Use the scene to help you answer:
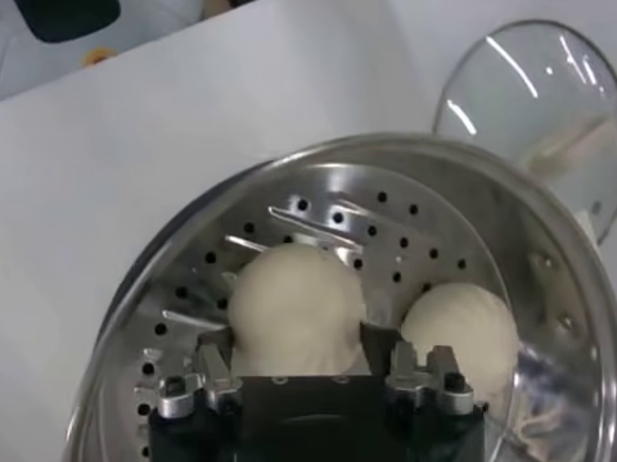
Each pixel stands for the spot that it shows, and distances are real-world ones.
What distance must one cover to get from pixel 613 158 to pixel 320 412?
1.866 feet

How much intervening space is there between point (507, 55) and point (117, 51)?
2.255 ft

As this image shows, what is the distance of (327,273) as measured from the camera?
0.757 feet

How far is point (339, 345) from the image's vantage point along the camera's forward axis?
0.23 meters

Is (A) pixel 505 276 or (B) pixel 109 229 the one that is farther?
(B) pixel 109 229

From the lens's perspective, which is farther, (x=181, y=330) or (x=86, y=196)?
(x=86, y=196)

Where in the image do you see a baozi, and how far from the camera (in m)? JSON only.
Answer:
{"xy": [297, 304], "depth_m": 0.222}

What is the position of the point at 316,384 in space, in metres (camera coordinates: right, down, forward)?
(0.003, 0.059, 0.162)

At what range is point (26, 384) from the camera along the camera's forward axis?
1.092 ft

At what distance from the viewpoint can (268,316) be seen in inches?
8.61

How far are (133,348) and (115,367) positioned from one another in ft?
0.04

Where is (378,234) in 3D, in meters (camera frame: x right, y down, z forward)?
(0.044, 0.002, 0.275)

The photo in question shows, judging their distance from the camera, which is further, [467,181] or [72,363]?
[72,363]

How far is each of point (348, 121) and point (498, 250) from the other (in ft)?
0.66

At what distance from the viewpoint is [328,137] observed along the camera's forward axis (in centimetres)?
42.2

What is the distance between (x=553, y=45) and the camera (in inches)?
20.13

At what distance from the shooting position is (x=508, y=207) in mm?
260

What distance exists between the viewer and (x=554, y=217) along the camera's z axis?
238 mm
